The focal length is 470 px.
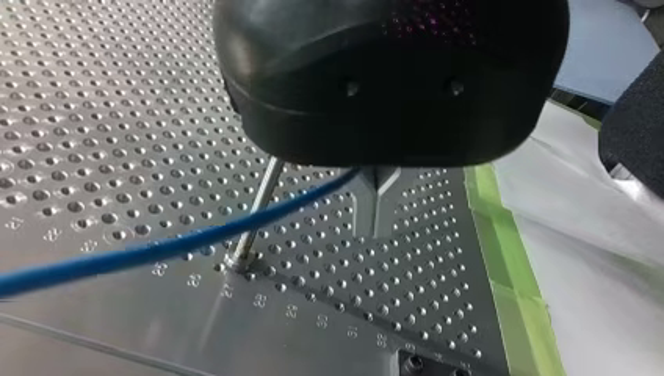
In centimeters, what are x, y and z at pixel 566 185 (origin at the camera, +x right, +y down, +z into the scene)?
(29.5, -2.2, 61.6)

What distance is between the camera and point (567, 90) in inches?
35.07

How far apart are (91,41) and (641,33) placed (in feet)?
3.880

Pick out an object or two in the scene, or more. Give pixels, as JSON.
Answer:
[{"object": "post", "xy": [259, 204]}]

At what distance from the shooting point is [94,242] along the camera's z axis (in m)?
0.270

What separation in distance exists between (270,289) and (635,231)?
1.672ft

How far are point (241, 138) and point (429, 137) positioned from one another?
1.078ft

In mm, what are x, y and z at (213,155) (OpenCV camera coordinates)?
(-96, -36, 368)

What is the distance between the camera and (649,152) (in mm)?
750

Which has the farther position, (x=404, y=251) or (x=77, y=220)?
(x=404, y=251)

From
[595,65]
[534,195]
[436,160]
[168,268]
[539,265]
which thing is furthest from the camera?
[595,65]

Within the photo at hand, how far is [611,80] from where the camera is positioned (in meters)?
0.940

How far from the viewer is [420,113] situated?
0.084 m

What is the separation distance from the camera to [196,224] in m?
0.309

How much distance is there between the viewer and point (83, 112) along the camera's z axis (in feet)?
1.137

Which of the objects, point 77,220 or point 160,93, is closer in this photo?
point 77,220

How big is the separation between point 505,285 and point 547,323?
41mm

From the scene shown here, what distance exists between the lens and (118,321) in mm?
241
